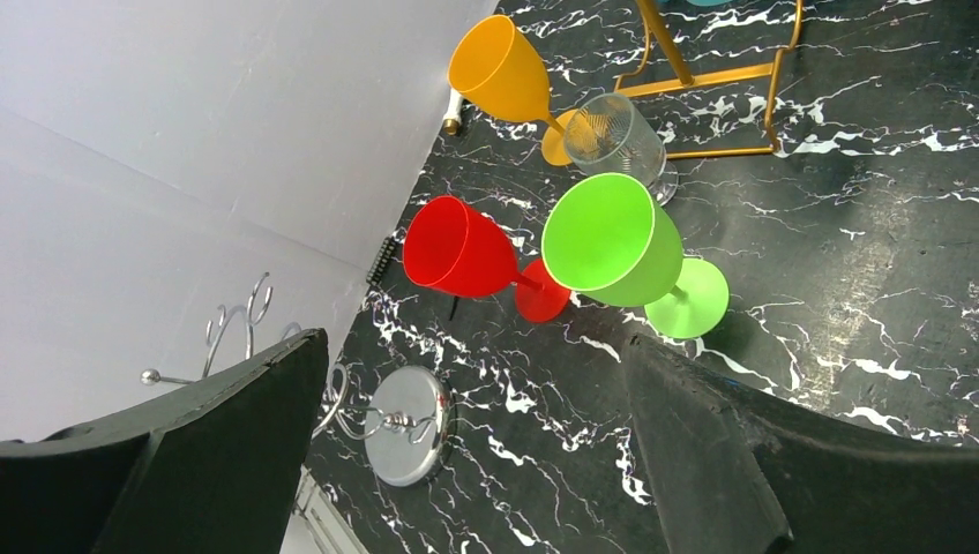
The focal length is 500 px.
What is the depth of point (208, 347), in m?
0.653
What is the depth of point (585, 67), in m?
0.615
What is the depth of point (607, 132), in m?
0.454
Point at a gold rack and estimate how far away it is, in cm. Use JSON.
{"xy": [765, 69], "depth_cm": 41.0}
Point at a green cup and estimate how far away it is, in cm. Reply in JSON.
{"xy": [613, 247], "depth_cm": 38.2}
